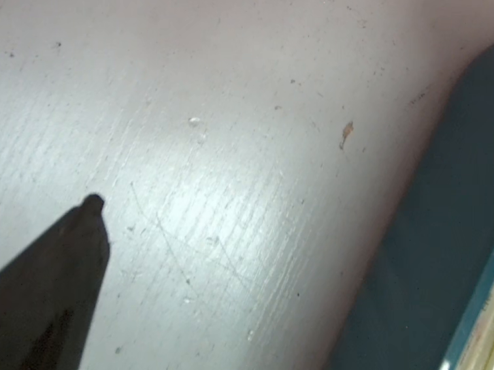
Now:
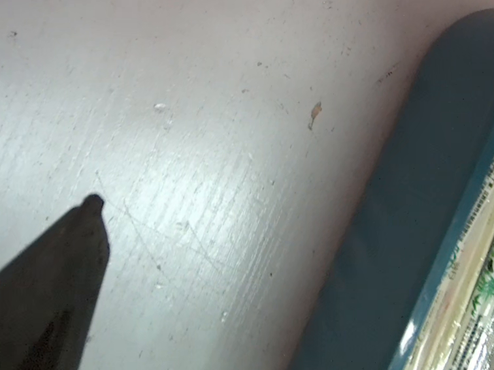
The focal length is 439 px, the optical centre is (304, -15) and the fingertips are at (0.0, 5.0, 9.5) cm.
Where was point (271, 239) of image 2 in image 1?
[299, 259]
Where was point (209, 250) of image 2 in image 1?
[237, 267]
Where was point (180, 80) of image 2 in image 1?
[215, 95]
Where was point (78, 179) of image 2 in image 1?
[113, 190]
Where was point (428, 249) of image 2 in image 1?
[465, 281]
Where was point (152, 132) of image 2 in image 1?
[186, 146]
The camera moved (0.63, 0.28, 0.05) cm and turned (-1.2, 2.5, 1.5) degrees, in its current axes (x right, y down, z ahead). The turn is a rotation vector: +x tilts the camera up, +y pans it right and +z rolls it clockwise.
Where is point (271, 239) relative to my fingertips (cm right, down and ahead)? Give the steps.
Match in image 1: (299, 259)
Lens distortion: small
With the camera's turn undone = (299, 259) rotated by (1.2, -2.5, -1.5) degrees = (287, 247)
Shift in x = 287 - 271 = 16 px
Pixels from centre = 287 - 304 = -17 px
Depth = (focal length × move right - pixels from centre × move ahead) / shift = (439 × 0.63 - (-17) × 0.05) / 16 = (276.57 - (-0.85)) / 16 = 277.42 / 16 = 17.3 cm
Right of the camera ≈ -1.3 cm
Down from the camera ≈ 9.4 cm
From the fingertips = (right, down, depth) - fingertips = (-1.3, 9.4, 17.3) - (0.0, 5.0, 9.5) = (-1.3, 4.4, 7.8) cm
Between the fingers? no
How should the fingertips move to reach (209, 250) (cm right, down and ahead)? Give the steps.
Match in image 1: (237, 267)
Lens distortion: small
With the camera's turn undone = (237, 267) rotated by (1.2, -2.5, -1.5) degrees = (226, 258)
Shift in x = 226 - 209 = 17 px
Pixels from centre = 226 - 304 = -78 px
Depth = (focal length × move right - pixels from centre × move ahead) / shift = (439 × 0.63 - (-78) × 0.05) / 17 = (276.57 - (-3.9)) / 17 = 280.47 / 17 = 16.5 cm
Right of the camera ≈ -3.6 cm
Down from the camera ≈ 9.4 cm
From the fingertips = (right, down, depth) - fingertips = (-3.6, 9.4, 16.5) - (0.0, 5.0, 9.5) = (-3.6, 4.4, 7.0) cm
Between the fingers? no
